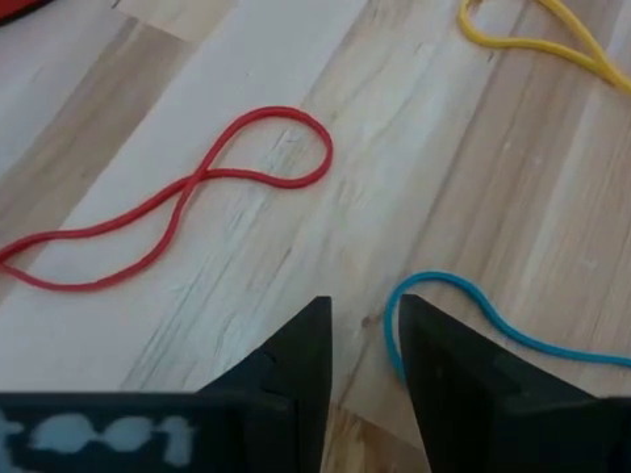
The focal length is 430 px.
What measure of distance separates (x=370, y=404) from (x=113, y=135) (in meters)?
0.117

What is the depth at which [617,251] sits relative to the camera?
127 millimetres

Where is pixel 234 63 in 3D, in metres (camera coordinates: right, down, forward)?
(-0.028, -0.061, 0.152)

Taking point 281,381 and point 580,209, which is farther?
point 580,209

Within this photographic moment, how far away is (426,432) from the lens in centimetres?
8.7

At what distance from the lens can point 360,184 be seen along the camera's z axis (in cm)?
13.6

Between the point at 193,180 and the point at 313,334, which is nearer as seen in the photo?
the point at 313,334

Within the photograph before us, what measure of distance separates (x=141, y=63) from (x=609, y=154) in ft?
0.538

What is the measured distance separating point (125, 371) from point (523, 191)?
131mm

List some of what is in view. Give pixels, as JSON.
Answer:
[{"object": "red band", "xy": [171, 209]}, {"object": "blue band", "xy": [501, 326]}]

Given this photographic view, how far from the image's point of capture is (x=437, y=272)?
0.411ft

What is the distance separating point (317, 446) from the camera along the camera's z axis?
0.078 m

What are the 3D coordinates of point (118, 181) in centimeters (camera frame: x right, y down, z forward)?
(-6.2, -1.7, 13.7)

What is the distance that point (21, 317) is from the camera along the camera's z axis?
0.123 metres

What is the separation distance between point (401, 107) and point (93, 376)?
0.125m

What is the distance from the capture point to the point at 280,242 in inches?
5.11

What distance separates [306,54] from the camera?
0.502 feet

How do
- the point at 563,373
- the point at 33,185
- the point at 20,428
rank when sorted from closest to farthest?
the point at 20,428 → the point at 563,373 → the point at 33,185
